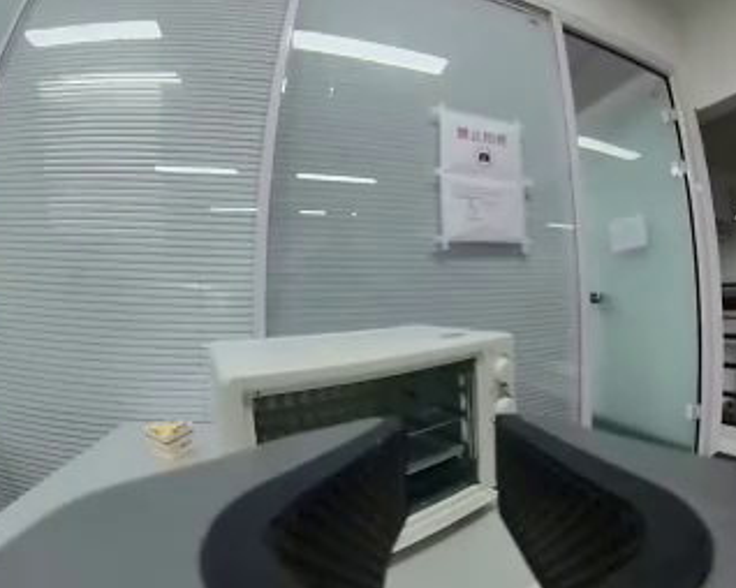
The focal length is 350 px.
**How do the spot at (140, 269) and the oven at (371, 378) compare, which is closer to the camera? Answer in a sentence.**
That would be the oven at (371, 378).

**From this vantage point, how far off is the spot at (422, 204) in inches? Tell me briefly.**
Around 40.5 in.

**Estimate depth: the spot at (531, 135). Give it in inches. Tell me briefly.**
Somewhere near 43.0 in.

